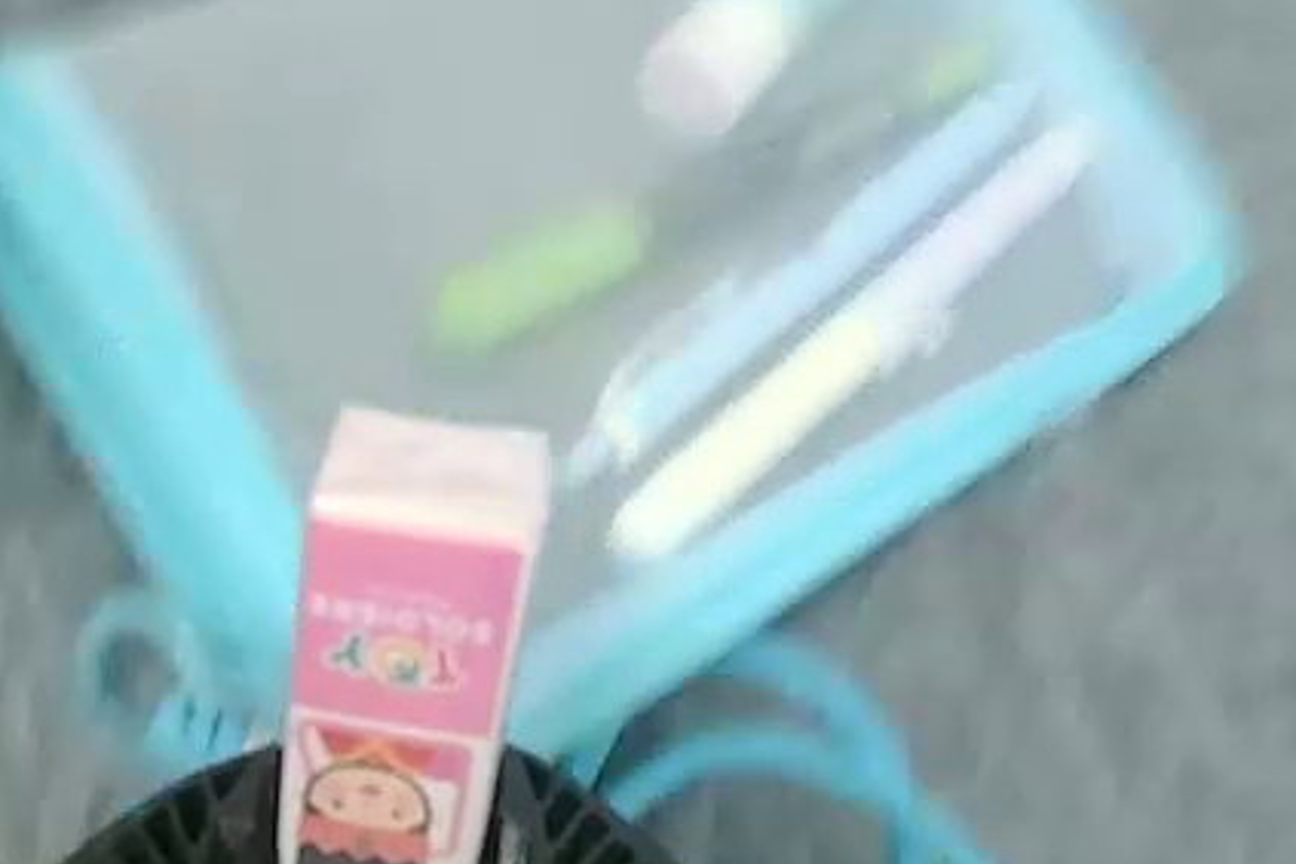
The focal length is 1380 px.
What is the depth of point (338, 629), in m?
0.106
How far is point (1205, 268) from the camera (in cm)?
28.4
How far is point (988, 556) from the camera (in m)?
0.241
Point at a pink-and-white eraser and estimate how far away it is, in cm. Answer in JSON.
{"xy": [412, 617], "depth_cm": 10.4}
